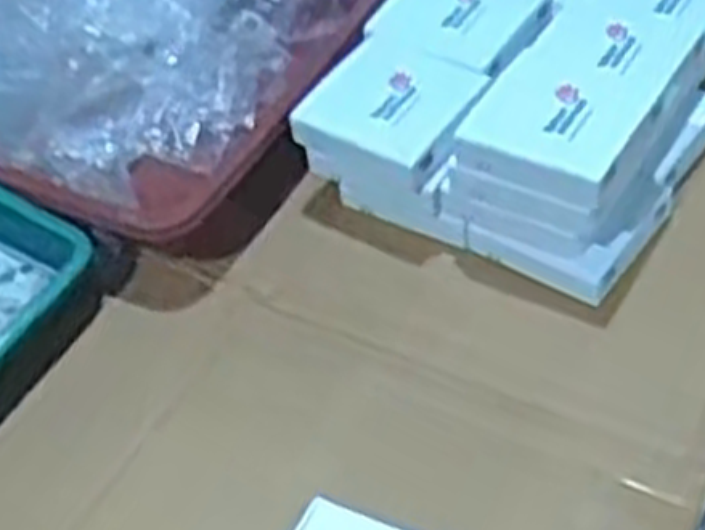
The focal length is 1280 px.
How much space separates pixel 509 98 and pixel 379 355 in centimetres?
15.1

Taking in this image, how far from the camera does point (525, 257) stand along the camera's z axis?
693mm

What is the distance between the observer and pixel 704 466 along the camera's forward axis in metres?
0.608

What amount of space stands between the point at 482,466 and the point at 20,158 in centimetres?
32.7

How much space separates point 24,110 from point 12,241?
8.2 cm

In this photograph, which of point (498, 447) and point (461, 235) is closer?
point (498, 447)

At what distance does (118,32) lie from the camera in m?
0.798

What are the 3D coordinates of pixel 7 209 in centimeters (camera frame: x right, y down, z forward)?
(-19.0, -3.0, 72.1)

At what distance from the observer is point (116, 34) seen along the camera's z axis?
79.8 centimetres

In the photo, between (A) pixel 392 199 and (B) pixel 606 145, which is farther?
(A) pixel 392 199

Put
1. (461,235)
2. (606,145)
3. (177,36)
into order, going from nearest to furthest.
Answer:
(606,145)
(461,235)
(177,36)

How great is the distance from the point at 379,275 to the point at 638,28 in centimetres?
20.6

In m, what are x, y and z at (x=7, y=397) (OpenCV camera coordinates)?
(-0.185, 0.072, 0.702)

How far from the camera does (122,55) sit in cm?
79.6

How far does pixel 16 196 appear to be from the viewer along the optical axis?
71.6 centimetres

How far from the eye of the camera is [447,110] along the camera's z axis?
2.322 ft

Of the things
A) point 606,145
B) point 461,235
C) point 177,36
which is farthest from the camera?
point 177,36

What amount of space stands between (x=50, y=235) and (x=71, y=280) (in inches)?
1.43

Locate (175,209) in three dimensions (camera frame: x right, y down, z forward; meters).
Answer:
(-0.104, -0.033, 0.769)

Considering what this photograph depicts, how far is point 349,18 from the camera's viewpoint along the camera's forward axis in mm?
829

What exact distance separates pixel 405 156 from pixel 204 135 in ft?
0.521

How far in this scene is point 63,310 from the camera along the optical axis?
711mm
